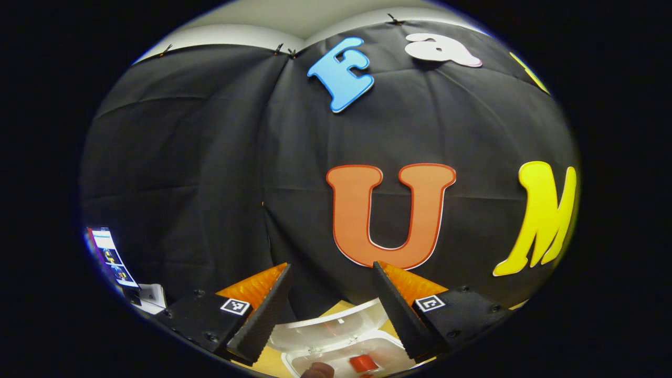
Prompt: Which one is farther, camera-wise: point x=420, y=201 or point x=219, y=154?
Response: Point x=219, y=154

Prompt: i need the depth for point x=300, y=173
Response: 47.8 cm

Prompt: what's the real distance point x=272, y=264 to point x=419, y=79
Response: 84.4 cm

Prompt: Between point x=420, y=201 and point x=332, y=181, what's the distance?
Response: 22.0 cm

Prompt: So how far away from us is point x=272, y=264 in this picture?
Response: 57.8 cm

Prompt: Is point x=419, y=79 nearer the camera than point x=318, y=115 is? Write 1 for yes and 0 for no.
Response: 1

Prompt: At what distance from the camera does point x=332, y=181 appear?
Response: 42.5 cm

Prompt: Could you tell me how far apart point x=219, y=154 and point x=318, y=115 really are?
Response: 36.9 cm

